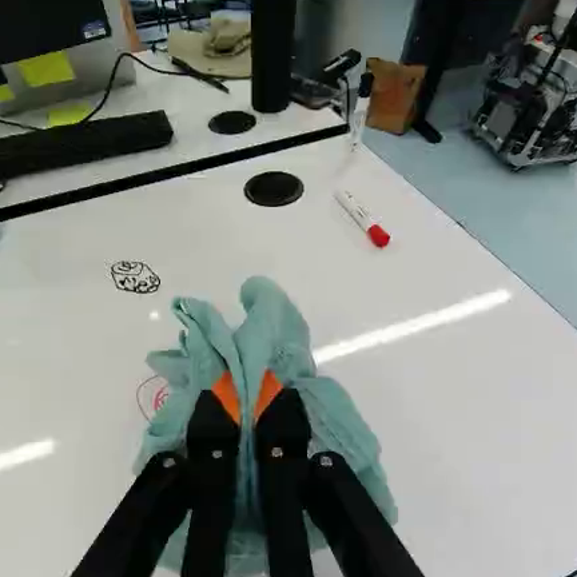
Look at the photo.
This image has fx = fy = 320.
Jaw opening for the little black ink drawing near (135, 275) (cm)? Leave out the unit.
6.5

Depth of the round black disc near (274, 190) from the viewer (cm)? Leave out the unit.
47.5

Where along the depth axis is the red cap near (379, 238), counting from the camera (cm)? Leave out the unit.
39.1

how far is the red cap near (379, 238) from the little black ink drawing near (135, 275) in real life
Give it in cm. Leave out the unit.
30.7

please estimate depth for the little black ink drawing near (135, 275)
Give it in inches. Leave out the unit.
15.7

